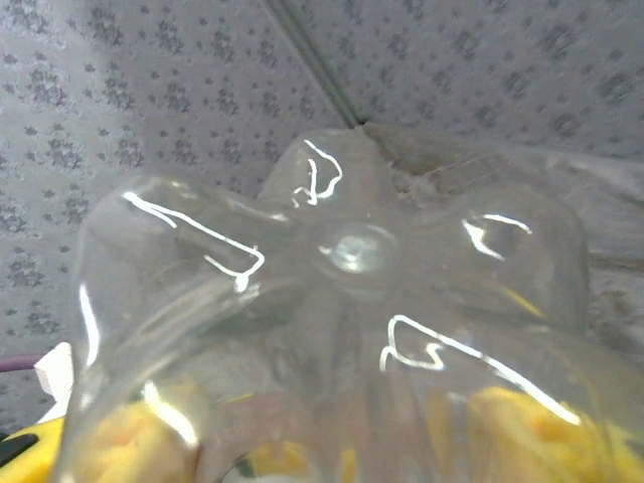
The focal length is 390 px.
> Estimate depth: the point at x=38, y=263.
22.7 inches
> Does the point at x=490, y=133 fall at a range of less than 13 inches from the camera? (yes/no)
no
> Distance of the point at x=23, y=261 from the lens?
22.2 inches
> Could you estimate how far the point at x=281, y=36 is from the camera?
27.6 inches
> Any idea how far the point at x=250, y=72 is from the point at x=281, y=36?
3.6 inches
> Give me the depth of the point at x=250, y=72.
27.1 inches
> How far from the point at x=140, y=134 is the point at x=38, y=263?
9.6 inches
> Quick one: depth of the point at x=26, y=206?
21.4 inches
